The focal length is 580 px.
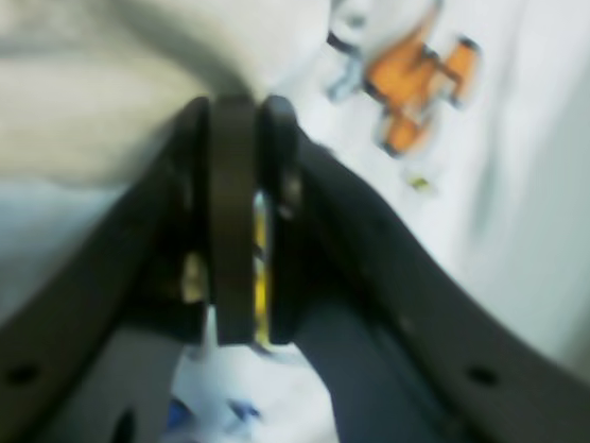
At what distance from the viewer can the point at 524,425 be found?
5.4 centimetres

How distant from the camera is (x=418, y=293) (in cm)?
7.3

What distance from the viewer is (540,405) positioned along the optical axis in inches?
2.24

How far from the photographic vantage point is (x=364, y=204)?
0.293 feet

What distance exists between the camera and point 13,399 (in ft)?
0.183

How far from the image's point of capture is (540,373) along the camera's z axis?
0.062m

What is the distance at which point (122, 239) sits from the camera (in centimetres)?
8.2

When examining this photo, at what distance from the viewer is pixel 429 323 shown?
0.067 metres
